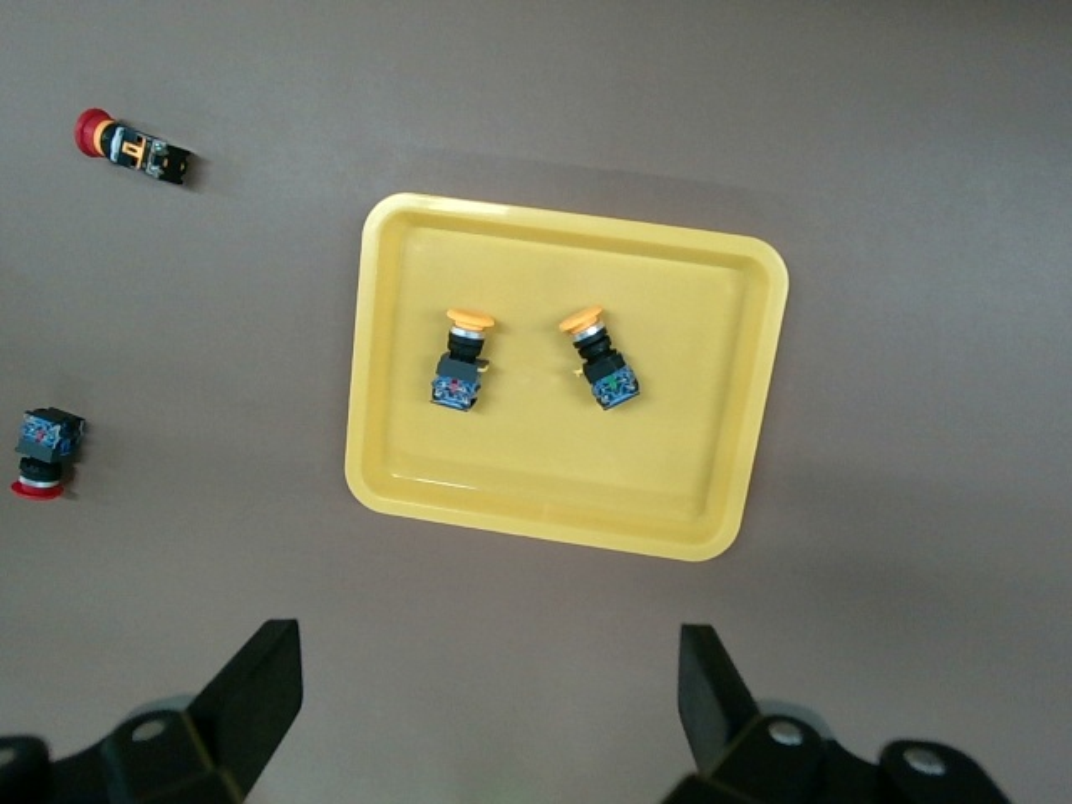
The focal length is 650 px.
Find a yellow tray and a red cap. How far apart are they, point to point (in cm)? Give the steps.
Yellow tray: at (645, 476), depth ≈ 55.9 cm
Red cap: at (91, 118), depth ≈ 50.8 cm
Gap across the image ≈ 53.1 cm
Depth gap = 55.9 - 50.8 = 5.1 cm
Straight-line distance = √(gap across the image² + depth gap²) = √(53.1² + 5.1²) = 53.3 cm
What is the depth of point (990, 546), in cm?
54.4
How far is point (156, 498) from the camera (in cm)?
60.2
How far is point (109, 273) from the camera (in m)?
0.562
